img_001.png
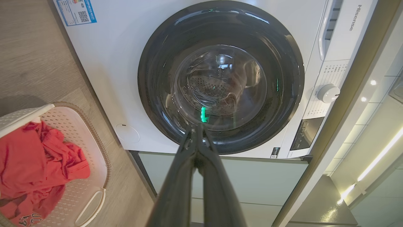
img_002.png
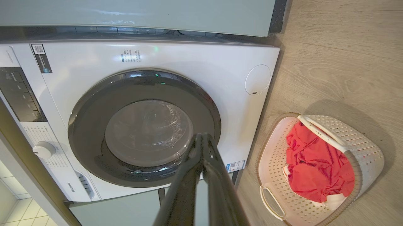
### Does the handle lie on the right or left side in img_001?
left

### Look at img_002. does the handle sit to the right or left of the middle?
right

